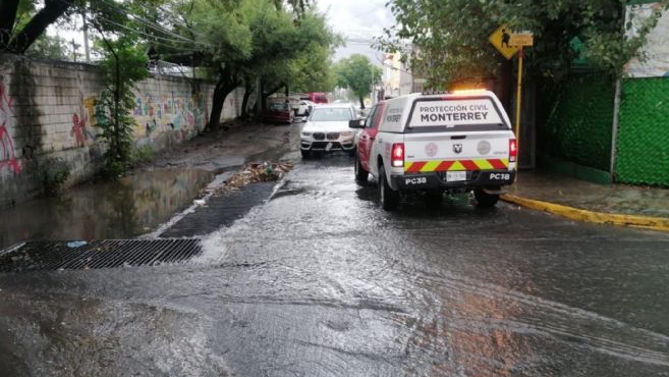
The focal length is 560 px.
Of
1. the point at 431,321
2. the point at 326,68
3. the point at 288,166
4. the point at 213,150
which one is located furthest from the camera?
the point at 326,68

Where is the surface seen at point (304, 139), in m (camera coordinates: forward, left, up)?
(17.53, 0.92, 1.54)

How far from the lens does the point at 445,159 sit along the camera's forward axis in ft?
27.9

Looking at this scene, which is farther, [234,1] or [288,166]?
[288,166]

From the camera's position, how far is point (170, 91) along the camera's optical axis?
2163 centimetres

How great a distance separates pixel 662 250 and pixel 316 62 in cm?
3645

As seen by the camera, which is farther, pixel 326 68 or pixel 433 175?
pixel 326 68

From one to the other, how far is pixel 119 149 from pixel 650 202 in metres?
11.6

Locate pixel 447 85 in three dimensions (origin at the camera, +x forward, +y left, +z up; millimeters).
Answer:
(14197, -2845, 2602)

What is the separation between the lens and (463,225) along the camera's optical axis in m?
8.14

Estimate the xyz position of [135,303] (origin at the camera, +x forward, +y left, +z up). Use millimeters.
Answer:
(5260, 1858, -1072)

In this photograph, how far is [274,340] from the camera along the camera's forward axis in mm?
4319

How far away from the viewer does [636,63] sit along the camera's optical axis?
1006cm

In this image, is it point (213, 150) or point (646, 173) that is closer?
point (646, 173)

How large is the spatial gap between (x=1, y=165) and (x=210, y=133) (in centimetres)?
1724

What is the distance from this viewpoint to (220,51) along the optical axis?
76.7ft

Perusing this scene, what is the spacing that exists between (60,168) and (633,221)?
35.7 feet

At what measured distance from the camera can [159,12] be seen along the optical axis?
72.8 feet

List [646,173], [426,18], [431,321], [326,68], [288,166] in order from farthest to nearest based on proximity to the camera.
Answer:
1. [326,68]
2. [288,166]
3. [426,18]
4. [646,173]
5. [431,321]

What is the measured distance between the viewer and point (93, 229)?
8.59 m

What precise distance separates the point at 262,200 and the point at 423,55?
650 centimetres

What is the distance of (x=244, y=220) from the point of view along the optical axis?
8.84m

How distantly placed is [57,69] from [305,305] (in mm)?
9780
